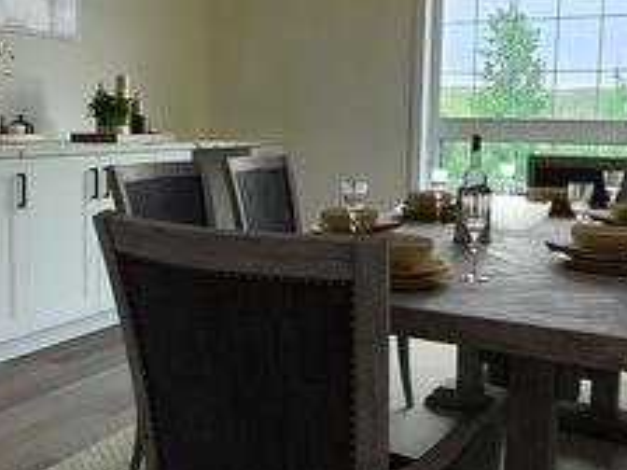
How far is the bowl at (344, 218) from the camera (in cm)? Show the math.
Opposite edges: (318, 219), (378, 220)
Real size ≈ 15.8 cm
Size in the image = √((378 - 318)² + (220 - 219)²) = 60 px
Focal length ≈ 780 px
Depth = focal length · real size / size in the image = 780 · 15.8 / 60 = 205.4 cm
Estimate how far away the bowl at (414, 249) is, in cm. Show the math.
Opposite edges: (389, 251), (434, 251)
Real size ≈ 8.7 cm
Size in the image = 434 - 389 = 45 px
Depth = focal length · real size / size in the image = 780 · 8.7 / 45 = 150.8 cm
